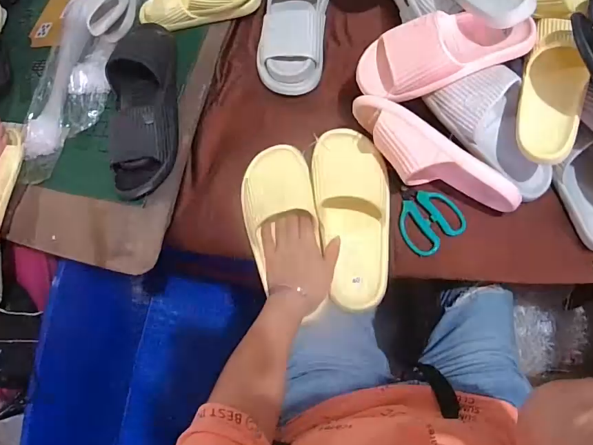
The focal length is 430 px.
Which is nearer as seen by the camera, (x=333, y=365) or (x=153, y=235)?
(x=333, y=365)

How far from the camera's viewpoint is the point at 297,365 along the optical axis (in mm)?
509

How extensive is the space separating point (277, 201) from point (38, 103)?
526mm

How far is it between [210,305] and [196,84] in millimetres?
571

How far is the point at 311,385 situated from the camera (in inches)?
19.07

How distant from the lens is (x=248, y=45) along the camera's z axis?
0.712 meters

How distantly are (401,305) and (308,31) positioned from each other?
708 mm

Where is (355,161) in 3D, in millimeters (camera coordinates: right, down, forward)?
(82, -85, 587)

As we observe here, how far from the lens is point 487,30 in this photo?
1.609ft

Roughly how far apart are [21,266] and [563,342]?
126.3cm

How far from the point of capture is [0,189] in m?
0.676

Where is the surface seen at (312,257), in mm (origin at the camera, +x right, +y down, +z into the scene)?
(21, 46, 556)

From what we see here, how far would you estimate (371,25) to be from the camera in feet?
2.288

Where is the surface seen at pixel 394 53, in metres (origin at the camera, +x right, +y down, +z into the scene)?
(0.127, -0.220, 0.517)

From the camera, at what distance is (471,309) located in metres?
0.598

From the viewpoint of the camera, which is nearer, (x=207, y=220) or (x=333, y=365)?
(x=333, y=365)

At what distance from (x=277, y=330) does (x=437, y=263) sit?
10.18 inches

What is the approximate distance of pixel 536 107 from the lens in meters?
0.478

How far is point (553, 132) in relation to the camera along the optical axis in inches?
18.50

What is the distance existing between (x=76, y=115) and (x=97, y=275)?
327mm
